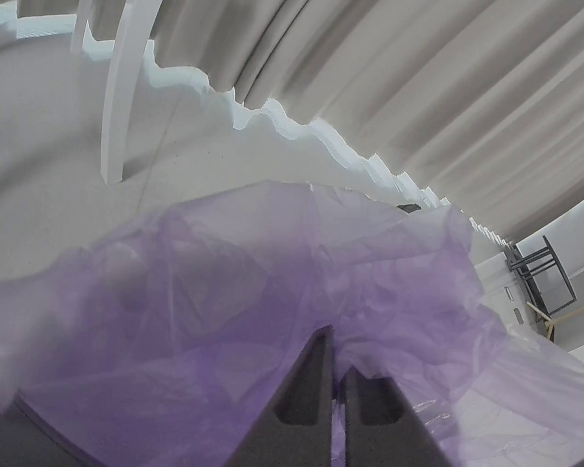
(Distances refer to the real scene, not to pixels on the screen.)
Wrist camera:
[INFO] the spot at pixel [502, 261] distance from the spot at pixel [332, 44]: 1.901m
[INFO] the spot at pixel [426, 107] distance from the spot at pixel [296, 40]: 0.457m
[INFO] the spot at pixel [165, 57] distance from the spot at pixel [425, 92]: 0.673m
